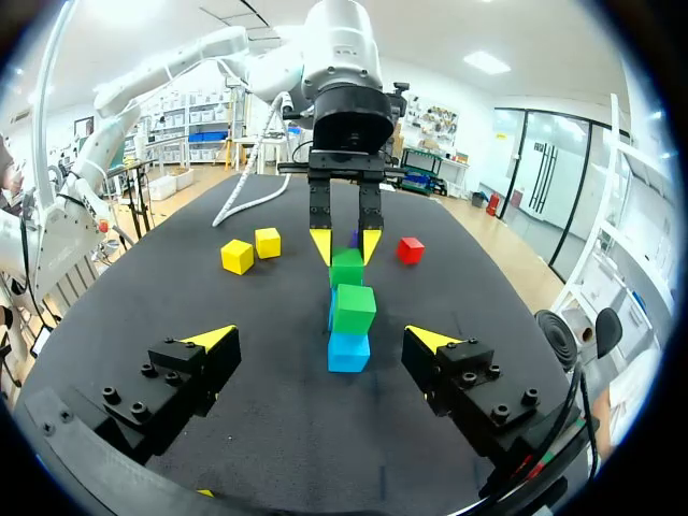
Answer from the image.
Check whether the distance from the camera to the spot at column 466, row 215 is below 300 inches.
Yes
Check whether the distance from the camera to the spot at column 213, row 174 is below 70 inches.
No
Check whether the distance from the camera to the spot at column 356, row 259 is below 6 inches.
No
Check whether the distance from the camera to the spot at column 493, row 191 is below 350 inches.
Yes
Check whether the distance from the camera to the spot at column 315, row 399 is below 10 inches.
Yes
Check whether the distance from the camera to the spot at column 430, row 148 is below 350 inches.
Yes
